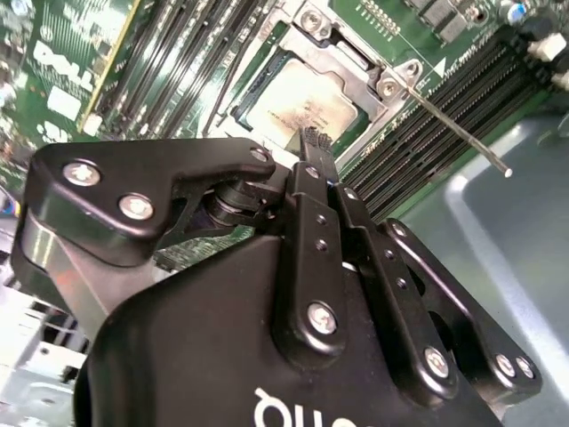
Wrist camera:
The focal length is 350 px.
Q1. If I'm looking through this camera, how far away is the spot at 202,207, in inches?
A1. 4.5

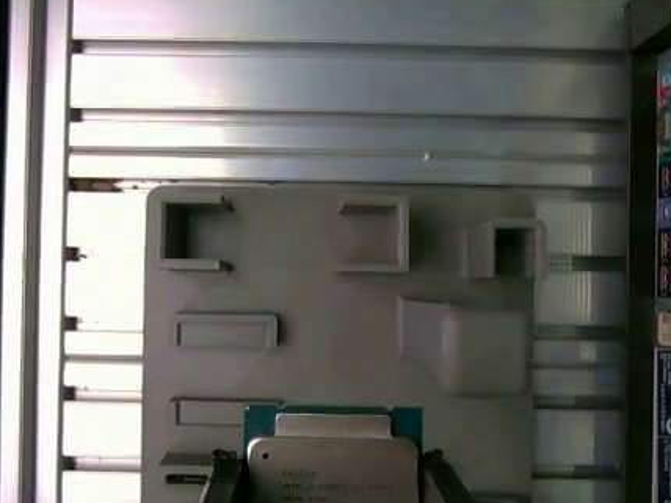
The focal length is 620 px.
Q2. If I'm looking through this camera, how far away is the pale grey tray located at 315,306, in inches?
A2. 13.5

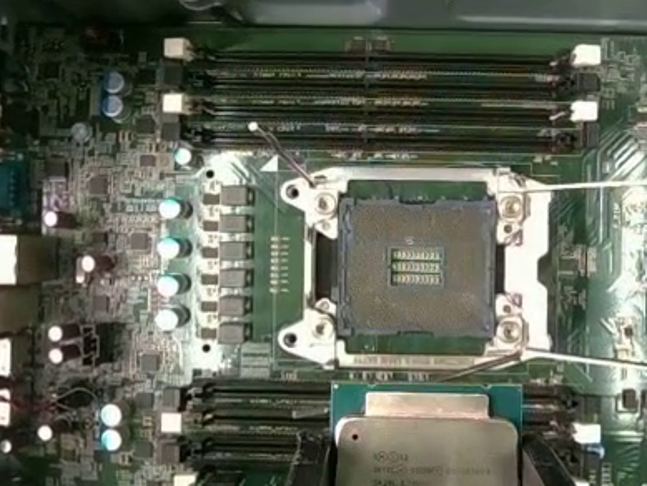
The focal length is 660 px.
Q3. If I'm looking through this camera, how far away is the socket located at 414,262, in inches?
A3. 9.7

